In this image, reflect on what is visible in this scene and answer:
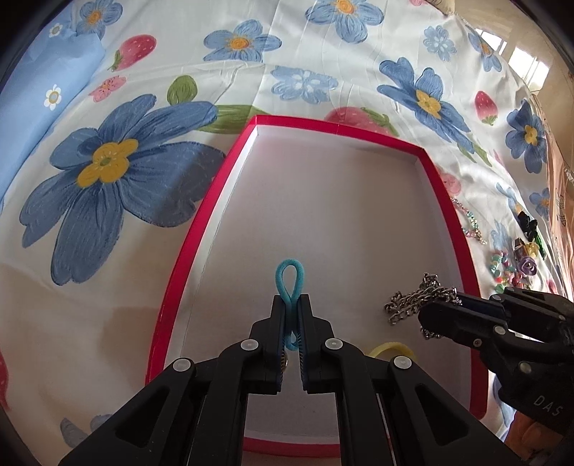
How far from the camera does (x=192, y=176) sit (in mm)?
178

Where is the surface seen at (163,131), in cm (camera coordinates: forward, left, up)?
(19.8, 14.6, 13.1)

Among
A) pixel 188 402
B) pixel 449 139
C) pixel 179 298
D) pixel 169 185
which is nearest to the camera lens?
pixel 188 402

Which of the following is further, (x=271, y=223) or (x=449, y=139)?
(x=449, y=139)

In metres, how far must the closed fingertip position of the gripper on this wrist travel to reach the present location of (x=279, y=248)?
0.05

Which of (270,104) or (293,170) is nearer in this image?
(293,170)

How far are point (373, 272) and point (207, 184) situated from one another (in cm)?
15.6

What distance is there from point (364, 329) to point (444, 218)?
0.14 meters

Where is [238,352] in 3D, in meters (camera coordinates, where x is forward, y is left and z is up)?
(0.073, 0.019, -0.039)

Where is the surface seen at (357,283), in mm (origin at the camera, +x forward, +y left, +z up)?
(152, -48, -28)

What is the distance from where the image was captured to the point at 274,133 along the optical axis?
23.3 centimetres

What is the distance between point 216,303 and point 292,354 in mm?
58

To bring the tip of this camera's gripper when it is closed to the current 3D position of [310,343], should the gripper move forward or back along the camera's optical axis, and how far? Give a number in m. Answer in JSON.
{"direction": "back", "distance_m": 0.050}

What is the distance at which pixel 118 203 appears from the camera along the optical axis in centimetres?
15.1

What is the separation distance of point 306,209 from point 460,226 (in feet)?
0.46

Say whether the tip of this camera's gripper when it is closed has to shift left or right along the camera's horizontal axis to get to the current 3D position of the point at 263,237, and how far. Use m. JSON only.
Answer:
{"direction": "left", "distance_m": 0.020}

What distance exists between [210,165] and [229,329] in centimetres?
14.7

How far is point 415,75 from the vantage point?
1.123 feet

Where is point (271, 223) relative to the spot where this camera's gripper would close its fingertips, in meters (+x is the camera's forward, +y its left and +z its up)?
(0.041, 0.015, 0.052)

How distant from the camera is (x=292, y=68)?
11.15 inches

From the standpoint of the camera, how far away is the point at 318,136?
23.4 cm

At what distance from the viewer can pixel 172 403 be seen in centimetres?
4.6

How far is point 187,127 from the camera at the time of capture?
0.21 metres

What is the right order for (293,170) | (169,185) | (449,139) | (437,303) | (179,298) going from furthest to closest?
(449,139) > (293,170) > (169,185) > (179,298) > (437,303)

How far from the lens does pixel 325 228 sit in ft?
0.57

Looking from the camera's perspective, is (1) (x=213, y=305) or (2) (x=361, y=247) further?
(2) (x=361, y=247)

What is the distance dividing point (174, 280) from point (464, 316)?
161mm
